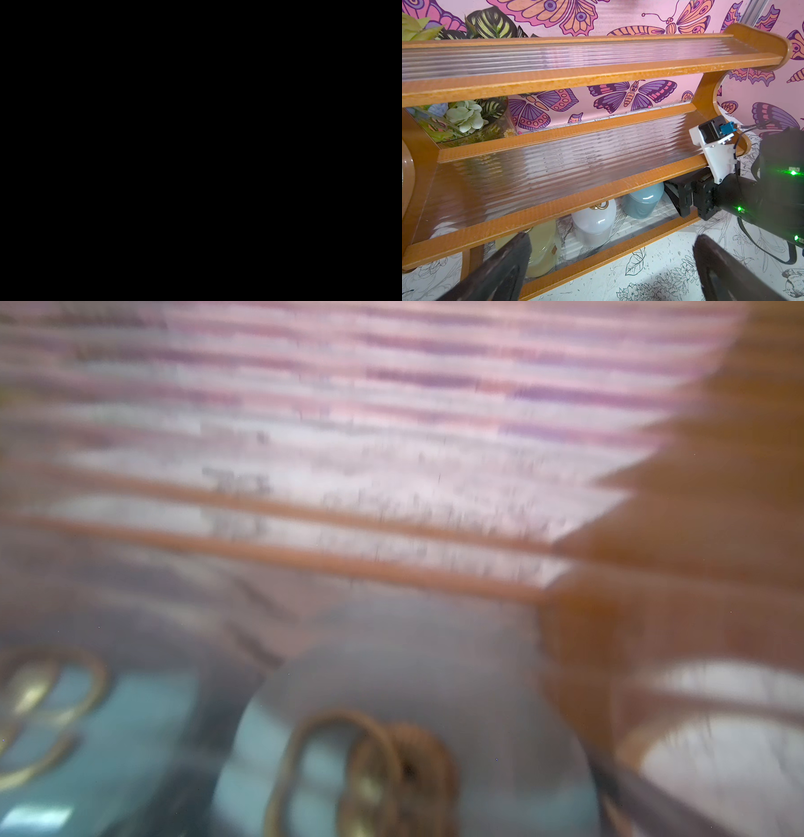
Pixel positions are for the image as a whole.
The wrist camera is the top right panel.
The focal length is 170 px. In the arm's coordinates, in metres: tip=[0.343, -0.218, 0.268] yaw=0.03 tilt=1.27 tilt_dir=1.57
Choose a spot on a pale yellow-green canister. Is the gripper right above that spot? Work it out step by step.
Pale yellow-green canister: pixel (543, 250)
Going straight down, the gripper lands at: (603, 282)
Offset right in the picture ≈ -0.081 m
Offset up in the picture ≈ 0.039 m
Picture right, in the arm's axes = (cos(yaw), sin(yaw)) = (cos(0.03), sin(0.03)) = (1.000, 0.030)
Picture up, in the arm's axes = (-sin(yaw), cos(yaw)) = (-0.030, 1.000)
Move = offset right × picture right + offset up × picture up = -0.081 × (1.000, 0.030) + 0.039 × (-0.030, 1.000) = (-0.082, 0.037) m
New position = tip + move = (0.343, -0.218) + (-0.082, 0.037) = (0.261, -0.181) m
Length of the move = √((-0.082)² + 0.037²) = 0.090 m
Lined up (within 0.02 m)? 0.090 ≥ 0.02, so no
